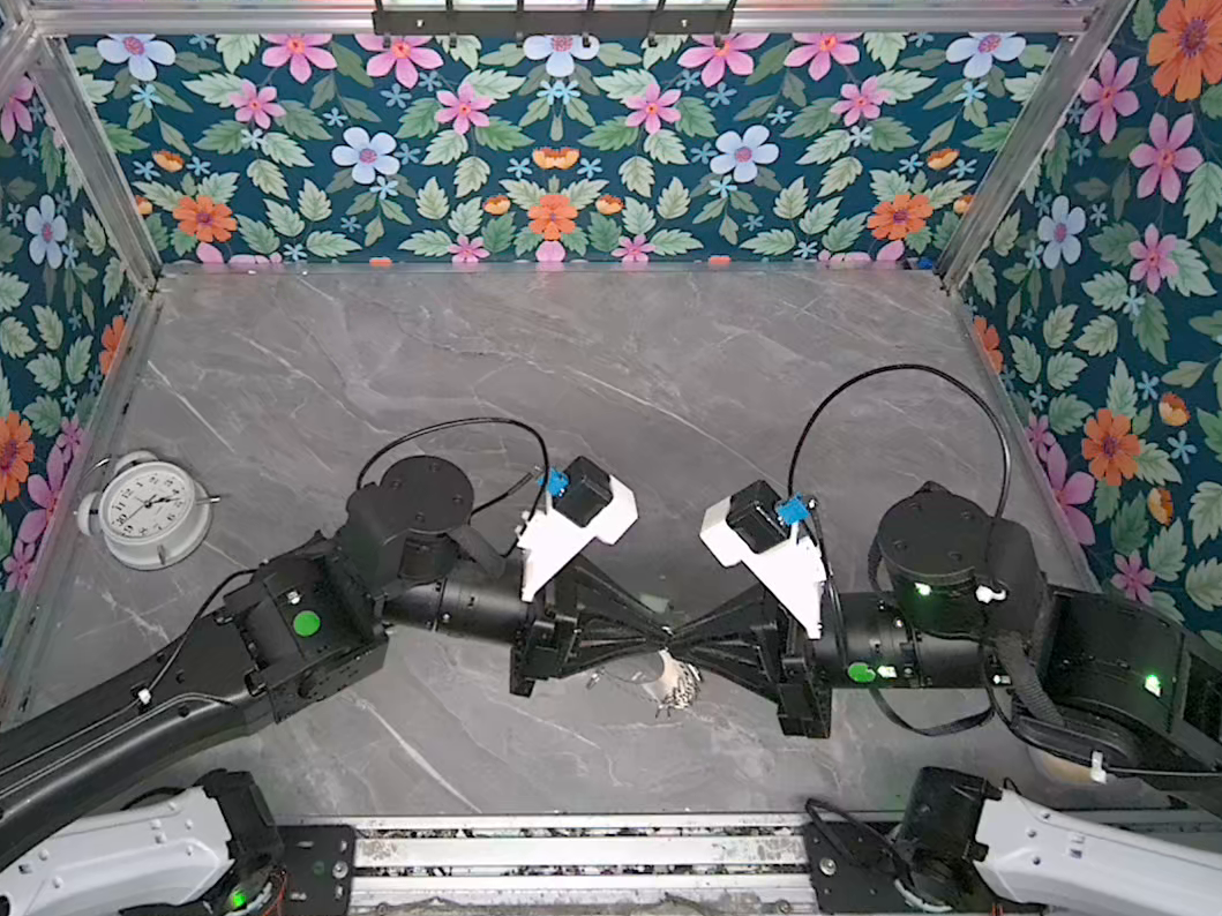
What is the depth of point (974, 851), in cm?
63.0
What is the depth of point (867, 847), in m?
0.76
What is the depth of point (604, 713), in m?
0.84
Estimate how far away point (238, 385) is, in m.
1.10
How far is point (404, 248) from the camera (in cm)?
124.3
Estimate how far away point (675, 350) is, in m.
1.14
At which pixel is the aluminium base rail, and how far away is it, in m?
(482, 868), 0.769 m
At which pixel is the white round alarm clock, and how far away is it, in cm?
(149, 511), 94.2 cm
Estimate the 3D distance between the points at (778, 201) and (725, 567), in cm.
78.8
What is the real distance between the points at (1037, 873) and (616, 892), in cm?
33.5
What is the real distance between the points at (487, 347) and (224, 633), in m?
0.68
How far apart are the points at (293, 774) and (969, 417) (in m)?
0.90
